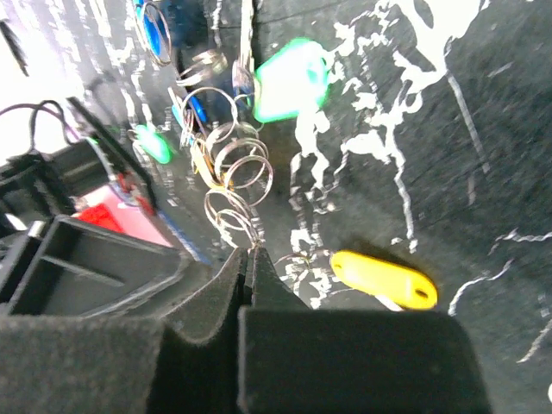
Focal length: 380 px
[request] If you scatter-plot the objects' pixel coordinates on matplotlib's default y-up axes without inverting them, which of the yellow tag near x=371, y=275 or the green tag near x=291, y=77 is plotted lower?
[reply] the green tag
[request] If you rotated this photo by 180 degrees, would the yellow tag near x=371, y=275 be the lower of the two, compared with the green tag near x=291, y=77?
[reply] no
